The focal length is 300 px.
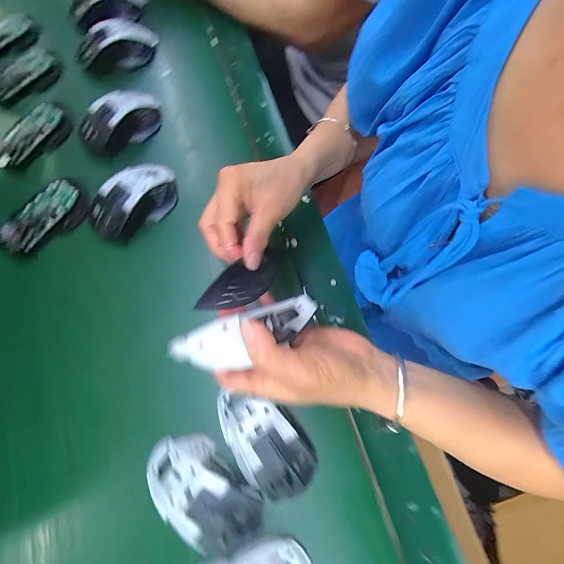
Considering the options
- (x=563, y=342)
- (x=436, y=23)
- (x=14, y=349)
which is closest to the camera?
(x=563, y=342)

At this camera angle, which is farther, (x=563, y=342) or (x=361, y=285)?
(x=361, y=285)

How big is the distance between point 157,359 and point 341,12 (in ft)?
1.899

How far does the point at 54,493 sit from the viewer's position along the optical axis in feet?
1.206

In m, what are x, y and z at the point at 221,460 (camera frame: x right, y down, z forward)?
(-0.059, 0.173, 0.286)

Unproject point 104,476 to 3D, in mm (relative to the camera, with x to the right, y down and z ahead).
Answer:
(-239, 263, 399)

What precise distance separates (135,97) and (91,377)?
38.9cm

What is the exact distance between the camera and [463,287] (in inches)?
8.43

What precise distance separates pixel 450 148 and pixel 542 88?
0.054 metres

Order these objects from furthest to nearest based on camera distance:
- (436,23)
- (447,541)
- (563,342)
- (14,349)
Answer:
(14,349), (447,541), (436,23), (563,342)

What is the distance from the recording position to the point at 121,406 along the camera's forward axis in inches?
16.81

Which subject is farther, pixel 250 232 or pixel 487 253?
pixel 250 232

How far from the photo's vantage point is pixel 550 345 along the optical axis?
0.578 ft

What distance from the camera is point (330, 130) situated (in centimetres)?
31.9

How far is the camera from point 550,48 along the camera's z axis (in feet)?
0.492

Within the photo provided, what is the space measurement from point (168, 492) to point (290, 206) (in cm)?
27.7

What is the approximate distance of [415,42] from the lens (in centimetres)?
21.3

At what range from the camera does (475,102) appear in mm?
183

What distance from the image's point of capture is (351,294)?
33.6 cm

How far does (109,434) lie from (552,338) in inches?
19.71

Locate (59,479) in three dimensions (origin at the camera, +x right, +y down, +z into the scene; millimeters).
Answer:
(-281, 250, 375)

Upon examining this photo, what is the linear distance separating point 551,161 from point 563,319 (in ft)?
0.286

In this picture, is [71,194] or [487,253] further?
[71,194]
